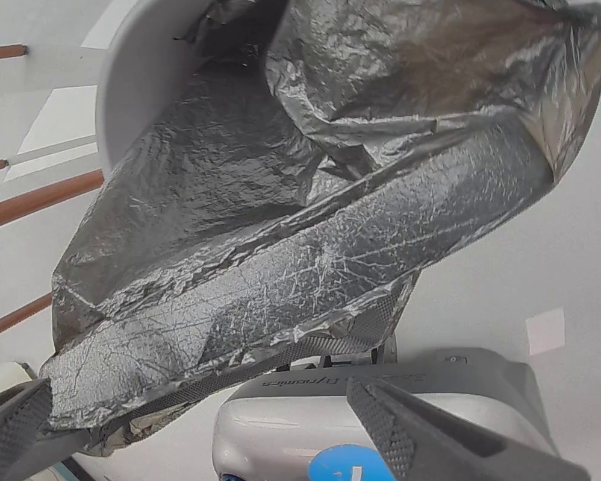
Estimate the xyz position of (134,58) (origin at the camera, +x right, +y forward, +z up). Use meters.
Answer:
(-0.111, 0.180, 0.133)

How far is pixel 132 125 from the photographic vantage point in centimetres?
20.9

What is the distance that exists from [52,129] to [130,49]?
19.67 inches

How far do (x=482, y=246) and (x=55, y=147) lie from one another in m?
0.772

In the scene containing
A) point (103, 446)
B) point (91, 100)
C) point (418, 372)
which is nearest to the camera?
point (103, 446)

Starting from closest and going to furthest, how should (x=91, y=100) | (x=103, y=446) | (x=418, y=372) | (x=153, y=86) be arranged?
(x=103, y=446)
(x=153, y=86)
(x=418, y=372)
(x=91, y=100)

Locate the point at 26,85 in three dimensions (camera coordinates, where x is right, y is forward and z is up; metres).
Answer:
(-0.559, 0.442, 0.344)

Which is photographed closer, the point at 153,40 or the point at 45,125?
the point at 153,40

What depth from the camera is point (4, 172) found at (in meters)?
0.575

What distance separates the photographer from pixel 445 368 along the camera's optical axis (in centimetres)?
28.9

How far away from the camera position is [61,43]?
1.275ft

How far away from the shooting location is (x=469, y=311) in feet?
1.387

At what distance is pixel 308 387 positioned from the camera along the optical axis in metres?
0.315

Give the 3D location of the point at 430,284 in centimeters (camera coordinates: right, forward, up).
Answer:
(17.9, 42.9, -5.9)

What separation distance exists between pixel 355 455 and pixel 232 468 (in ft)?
0.540

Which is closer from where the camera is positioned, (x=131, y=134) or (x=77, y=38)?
(x=131, y=134)

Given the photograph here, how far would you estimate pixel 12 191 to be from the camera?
1.945 ft

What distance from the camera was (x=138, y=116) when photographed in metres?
0.210

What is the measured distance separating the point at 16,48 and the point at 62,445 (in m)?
0.705

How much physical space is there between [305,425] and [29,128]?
769 millimetres

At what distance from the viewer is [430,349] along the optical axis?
1.516 feet

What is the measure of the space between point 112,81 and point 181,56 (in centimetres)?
5.7

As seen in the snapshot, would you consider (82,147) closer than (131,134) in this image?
No
